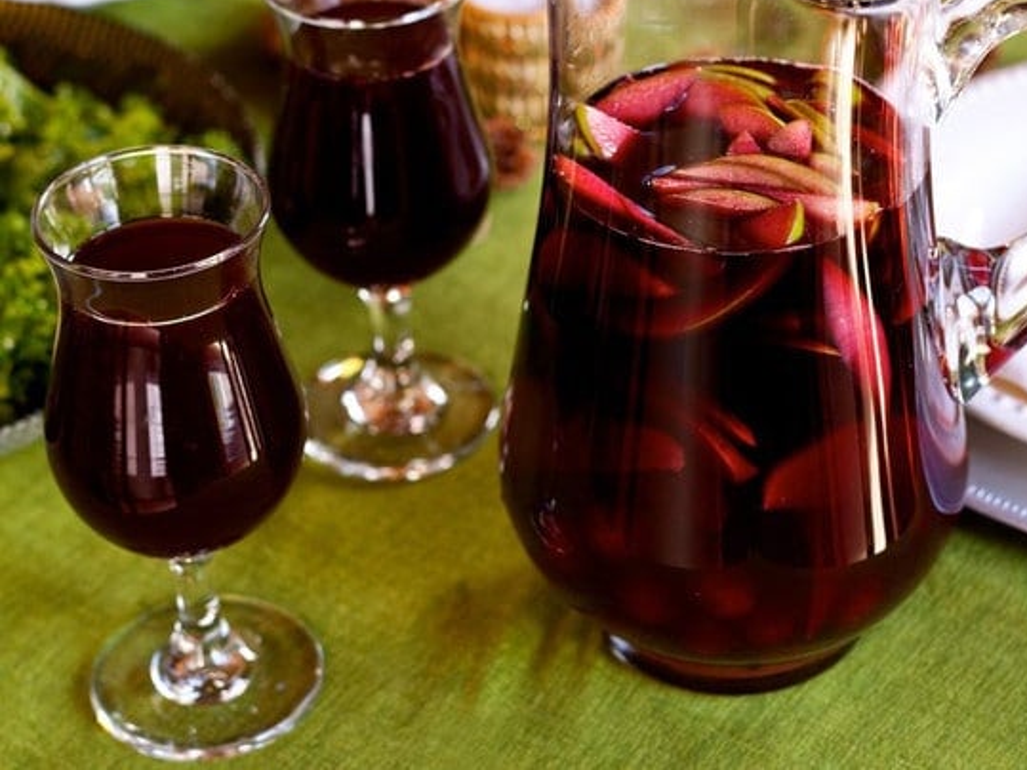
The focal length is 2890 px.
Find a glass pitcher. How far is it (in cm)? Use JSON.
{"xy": [759, 229], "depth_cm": 78.7}
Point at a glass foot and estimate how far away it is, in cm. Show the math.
Position in the image: (724, 669)
Edges: (612, 654), (848, 650)
Apparent size = √((848 − 612)² + (654 − 650)²) = 236 px
Physical size ≈ 7.1 cm
Distance from the camera = focal length × physical size ÷ apparent size = 2890 × 7.1 ÷ 236 = 86.9 cm
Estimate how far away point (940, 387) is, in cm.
84.2
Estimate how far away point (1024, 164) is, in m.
1.04
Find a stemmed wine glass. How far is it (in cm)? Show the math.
Position in the image: (176, 437)
Edges: (141, 151), (216, 751)
Apparent size = √((216 − 141)² + (751 − 151)²) = 605 px
Physical size ≈ 17.5 cm
Distance from the camera = focal length × physical size ÷ apparent size = 2890 × 17.5 ÷ 605 = 83.6 cm
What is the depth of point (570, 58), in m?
0.83
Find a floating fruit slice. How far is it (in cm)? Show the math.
Position in the image: (749, 176)
Edges: (652, 178), (835, 182)
Apparent size = √((835 − 652)² + (182 − 178)²) = 183 px
Physical size ≈ 5.0 cm
Distance from the camera = focal length × physical size ÷ apparent size = 2890 × 5.0 ÷ 183 = 79.0 cm
